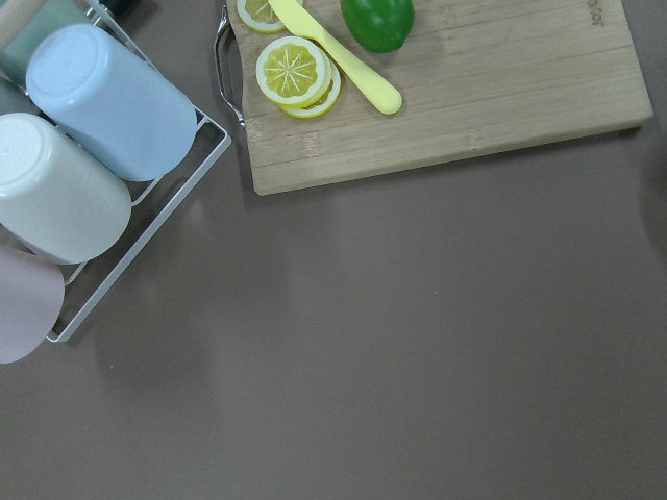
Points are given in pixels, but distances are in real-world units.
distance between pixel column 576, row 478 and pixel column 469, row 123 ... 289 millimeters
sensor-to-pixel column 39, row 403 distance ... 405 millimeters
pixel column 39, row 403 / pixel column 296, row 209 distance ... 270 millimeters
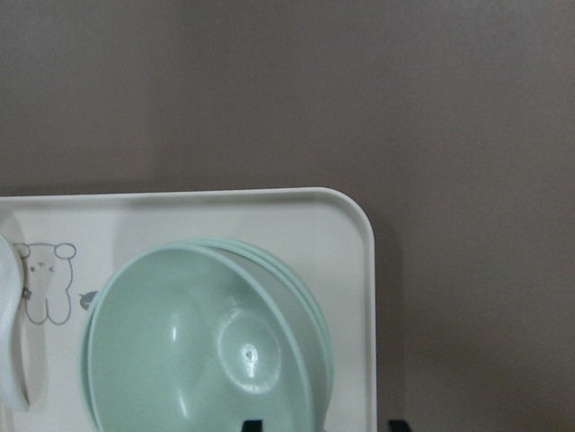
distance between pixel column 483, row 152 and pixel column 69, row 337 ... 314 millimeters
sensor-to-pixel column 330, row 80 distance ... 255 millimeters
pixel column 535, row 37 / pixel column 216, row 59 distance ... 188 millimeters
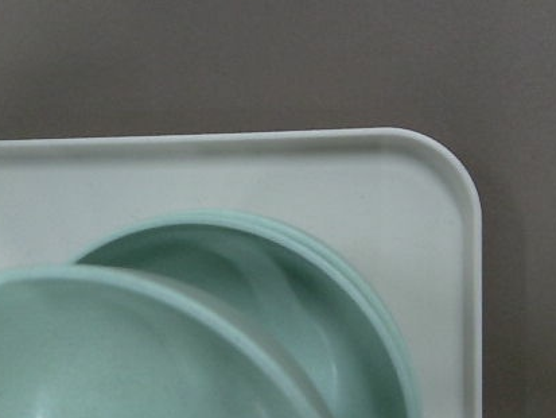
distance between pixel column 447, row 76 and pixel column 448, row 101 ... 10 millimeters
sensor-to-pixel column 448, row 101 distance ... 230 millimeters
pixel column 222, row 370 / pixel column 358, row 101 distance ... 111 millimeters
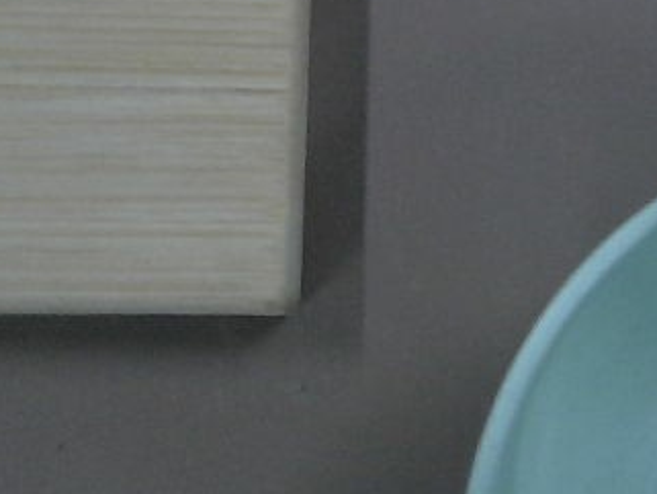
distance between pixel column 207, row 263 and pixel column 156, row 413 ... 33 millimeters
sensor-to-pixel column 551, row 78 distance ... 191 millimeters
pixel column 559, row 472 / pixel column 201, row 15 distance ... 108 millimeters
